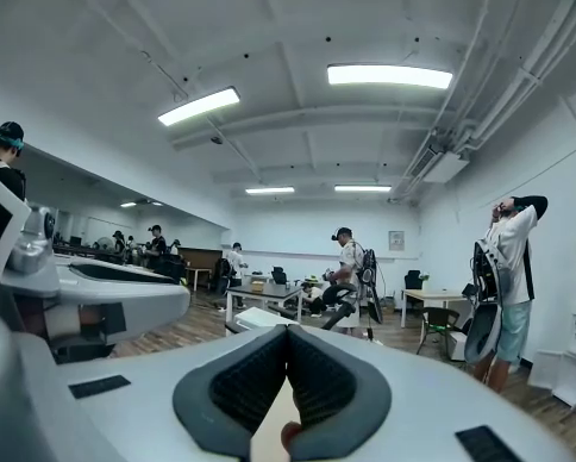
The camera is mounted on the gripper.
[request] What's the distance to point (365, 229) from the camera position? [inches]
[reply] 192.8 inches
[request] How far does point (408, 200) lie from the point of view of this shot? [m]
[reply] 4.718 meters
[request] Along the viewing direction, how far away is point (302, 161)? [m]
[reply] 4.092 meters
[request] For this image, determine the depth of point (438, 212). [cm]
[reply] 350.5 centimeters
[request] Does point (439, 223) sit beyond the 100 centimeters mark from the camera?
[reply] yes
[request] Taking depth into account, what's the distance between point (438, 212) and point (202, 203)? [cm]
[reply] 583.2 centimeters
